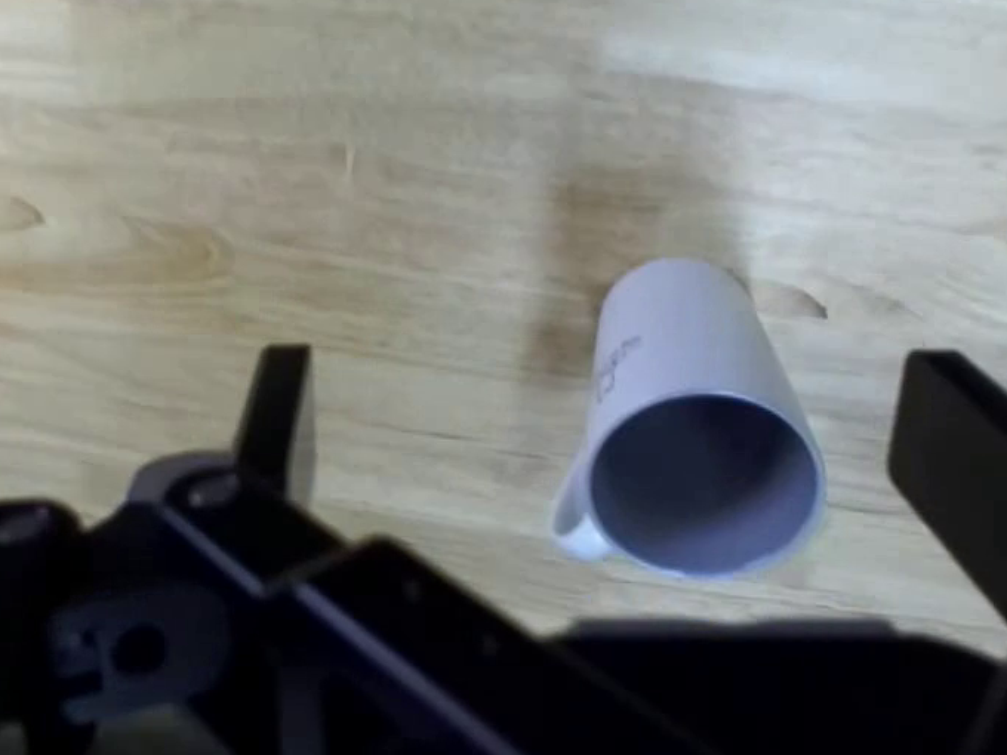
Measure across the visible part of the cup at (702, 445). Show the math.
Physical span ~ 12.4 cm
Edge pixels: (672, 574), (741, 287)
Span in pixels = sqrt((741 - 672)**2 + (574 - 287)**2) = 295 px
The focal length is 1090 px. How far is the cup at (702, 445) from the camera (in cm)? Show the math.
Distance from the camera = focal length * physical span / span in pixels = 1090 * 12.4 / 295 = 45.8 cm
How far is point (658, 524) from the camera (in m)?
0.43
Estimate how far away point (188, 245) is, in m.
0.53
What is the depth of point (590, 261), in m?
0.50
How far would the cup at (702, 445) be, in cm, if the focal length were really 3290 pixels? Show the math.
Distance from the camera = focal length * physical span / span in pixels = 3290 * 12.4 / 295 = 138.3 cm
